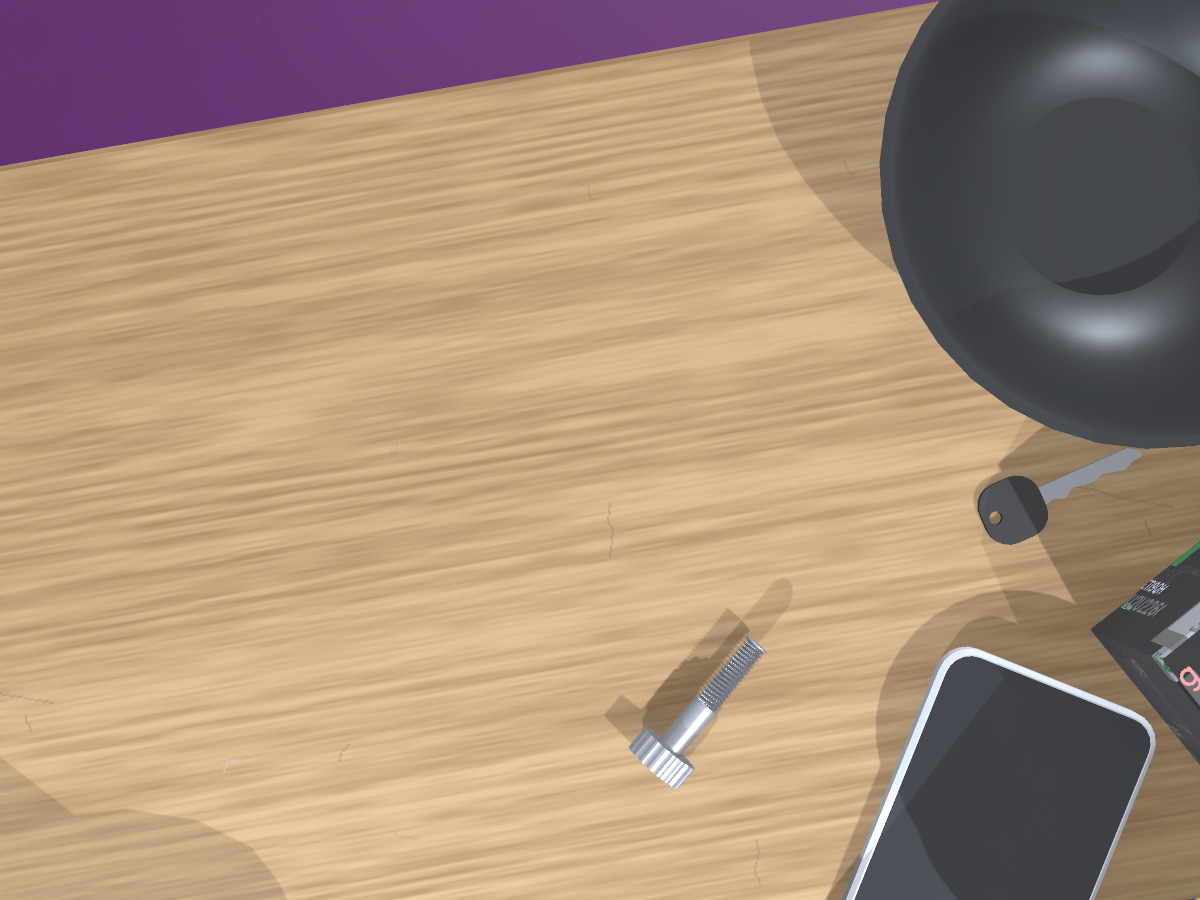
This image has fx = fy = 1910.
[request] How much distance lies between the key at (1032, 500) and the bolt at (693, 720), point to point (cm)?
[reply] approx. 12.1 centimetres
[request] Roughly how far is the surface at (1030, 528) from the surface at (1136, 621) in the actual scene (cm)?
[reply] approx. 4.3 centimetres
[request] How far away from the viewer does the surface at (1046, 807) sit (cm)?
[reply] approx. 56.9 centimetres
